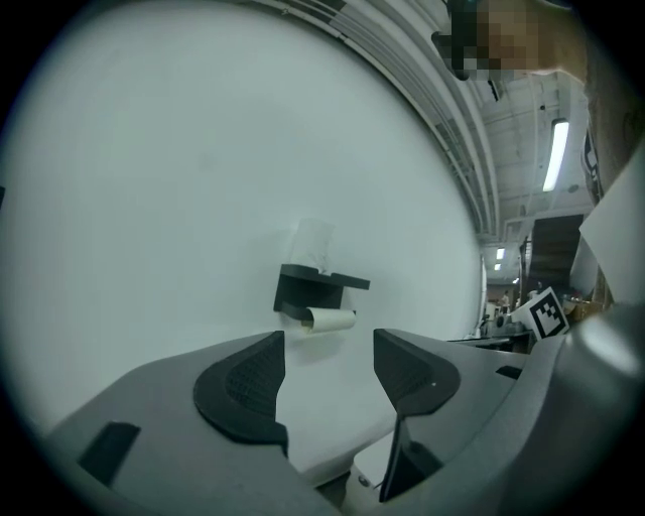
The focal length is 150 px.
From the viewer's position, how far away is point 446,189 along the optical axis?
43.04 inches

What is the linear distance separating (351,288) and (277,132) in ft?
1.423

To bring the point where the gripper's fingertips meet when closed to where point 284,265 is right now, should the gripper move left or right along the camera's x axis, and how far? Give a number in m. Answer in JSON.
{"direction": "left", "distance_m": 0.082}

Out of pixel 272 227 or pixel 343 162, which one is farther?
pixel 343 162

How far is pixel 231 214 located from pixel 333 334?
35.0 centimetres

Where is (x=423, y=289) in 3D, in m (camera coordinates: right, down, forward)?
(0.476, 0.152, 0.646)

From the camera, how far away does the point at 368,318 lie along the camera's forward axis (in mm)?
427

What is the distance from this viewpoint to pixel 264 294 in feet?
0.904

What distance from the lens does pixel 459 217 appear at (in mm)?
1299

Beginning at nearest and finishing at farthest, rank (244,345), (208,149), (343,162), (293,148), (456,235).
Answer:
1. (244,345)
2. (208,149)
3. (293,148)
4. (343,162)
5. (456,235)

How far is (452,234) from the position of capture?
1.024 meters

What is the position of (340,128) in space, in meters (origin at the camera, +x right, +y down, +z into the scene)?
(0.051, -0.420, 0.404)

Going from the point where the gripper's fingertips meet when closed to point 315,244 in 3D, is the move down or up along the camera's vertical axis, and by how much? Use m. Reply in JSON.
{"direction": "up", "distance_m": 0.078}

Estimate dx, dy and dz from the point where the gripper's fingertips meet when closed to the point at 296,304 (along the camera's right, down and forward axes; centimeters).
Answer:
(-6.6, 4.5, 20.0)

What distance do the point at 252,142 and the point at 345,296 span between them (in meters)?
0.423

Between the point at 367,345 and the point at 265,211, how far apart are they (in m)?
0.461

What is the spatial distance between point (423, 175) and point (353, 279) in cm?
91.3

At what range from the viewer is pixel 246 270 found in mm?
260

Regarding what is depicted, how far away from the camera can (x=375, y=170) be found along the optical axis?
483 mm

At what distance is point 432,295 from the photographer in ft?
2.353

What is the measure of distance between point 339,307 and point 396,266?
282mm

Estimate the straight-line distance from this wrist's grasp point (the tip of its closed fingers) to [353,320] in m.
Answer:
0.184

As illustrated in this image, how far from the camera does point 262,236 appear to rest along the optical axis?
0.277 m

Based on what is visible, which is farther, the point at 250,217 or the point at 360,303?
the point at 360,303

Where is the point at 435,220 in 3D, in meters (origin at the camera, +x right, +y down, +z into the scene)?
(0.685, -0.233, 0.799)

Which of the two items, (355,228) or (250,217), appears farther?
(355,228)

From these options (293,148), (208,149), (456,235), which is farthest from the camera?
(456,235)
